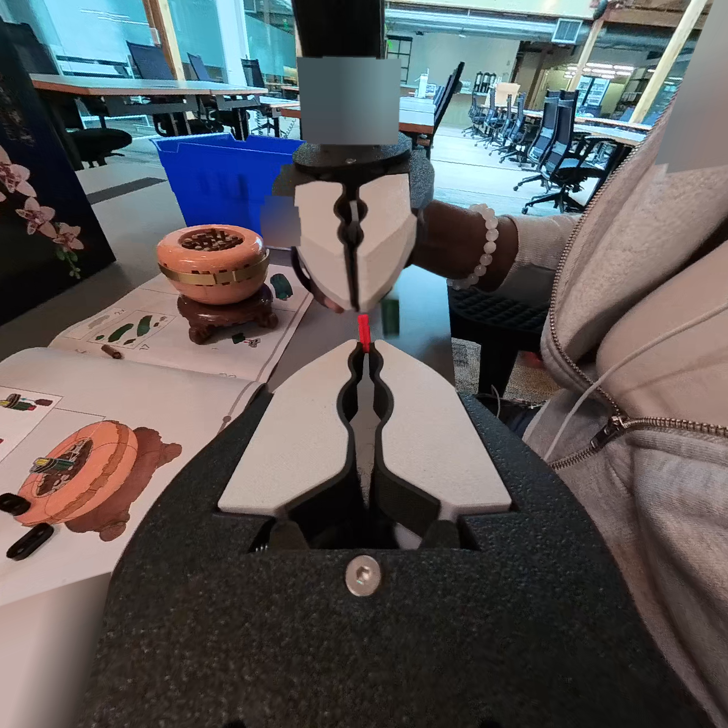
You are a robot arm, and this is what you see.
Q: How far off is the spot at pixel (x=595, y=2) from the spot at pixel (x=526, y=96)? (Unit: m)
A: 1.4
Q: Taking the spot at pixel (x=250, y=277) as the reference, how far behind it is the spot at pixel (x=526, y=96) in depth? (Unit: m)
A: 4.6
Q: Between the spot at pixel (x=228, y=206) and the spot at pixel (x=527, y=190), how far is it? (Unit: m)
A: 4.6
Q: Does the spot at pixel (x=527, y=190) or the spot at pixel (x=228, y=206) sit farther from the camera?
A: spot at pixel (x=527, y=190)
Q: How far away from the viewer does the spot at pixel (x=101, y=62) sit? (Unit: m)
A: 3.8
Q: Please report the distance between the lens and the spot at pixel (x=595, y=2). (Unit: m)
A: 4.5
